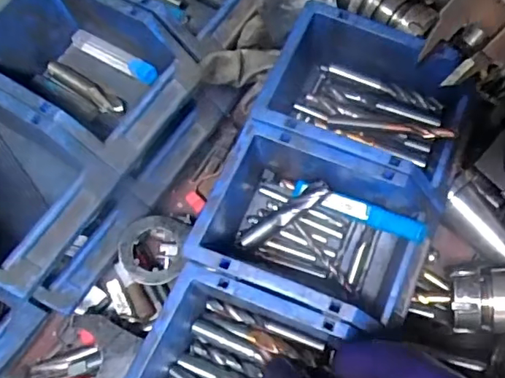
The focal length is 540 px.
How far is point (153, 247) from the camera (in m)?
0.435
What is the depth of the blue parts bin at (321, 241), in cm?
38.3
